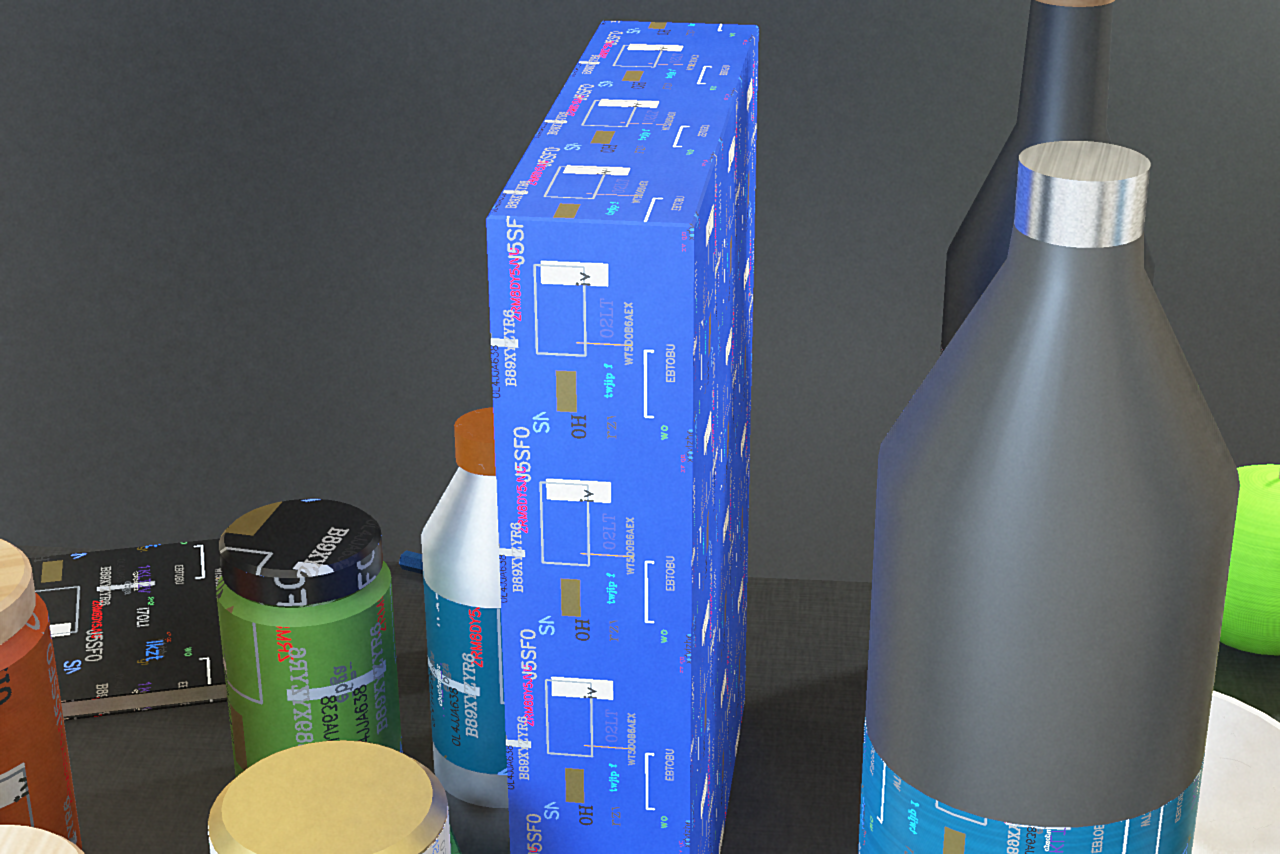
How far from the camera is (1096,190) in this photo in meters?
0.474

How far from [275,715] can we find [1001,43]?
1.973 ft

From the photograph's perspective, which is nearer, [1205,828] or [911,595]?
[911,595]

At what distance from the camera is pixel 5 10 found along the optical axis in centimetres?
118.8

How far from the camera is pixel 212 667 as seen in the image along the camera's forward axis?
85.6 cm

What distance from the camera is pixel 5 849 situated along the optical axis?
1.794 ft

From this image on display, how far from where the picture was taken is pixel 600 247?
553mm

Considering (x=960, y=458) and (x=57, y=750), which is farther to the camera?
(x=57, y=750)

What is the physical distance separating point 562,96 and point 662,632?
6.76 inches

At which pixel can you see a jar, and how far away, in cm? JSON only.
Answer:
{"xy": [307, 629], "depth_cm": 72.7}

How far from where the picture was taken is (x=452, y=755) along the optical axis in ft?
2.567

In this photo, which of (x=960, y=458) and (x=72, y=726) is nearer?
(x=960, y=458)

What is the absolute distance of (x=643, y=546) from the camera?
1.935 ft

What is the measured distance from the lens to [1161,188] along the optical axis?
1169mm

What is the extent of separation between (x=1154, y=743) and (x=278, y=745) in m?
0.349

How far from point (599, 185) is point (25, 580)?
0.255 m

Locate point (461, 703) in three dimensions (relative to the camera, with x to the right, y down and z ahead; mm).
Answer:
(-65, 101, 769)

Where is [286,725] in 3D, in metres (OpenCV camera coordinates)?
(-0.125, 0.106, 0.744)
